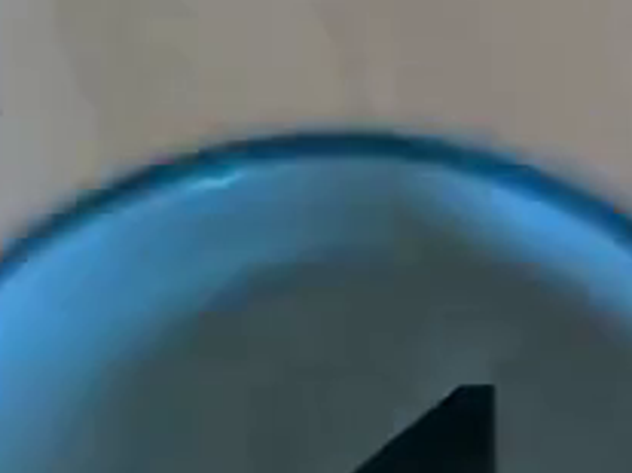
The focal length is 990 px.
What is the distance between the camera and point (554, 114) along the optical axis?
173 mm

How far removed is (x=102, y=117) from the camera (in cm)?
19.6

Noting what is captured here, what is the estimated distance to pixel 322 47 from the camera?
186 millimetres

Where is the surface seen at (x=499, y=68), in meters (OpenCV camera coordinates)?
(0.033, -0.030, 0.176)

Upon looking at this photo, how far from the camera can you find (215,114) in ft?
0.62

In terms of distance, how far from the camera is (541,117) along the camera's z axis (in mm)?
174

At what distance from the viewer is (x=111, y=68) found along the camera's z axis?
0.20 meters

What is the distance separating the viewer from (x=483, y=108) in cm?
17.7

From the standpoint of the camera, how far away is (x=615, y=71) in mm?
171

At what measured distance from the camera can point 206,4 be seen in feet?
0.63
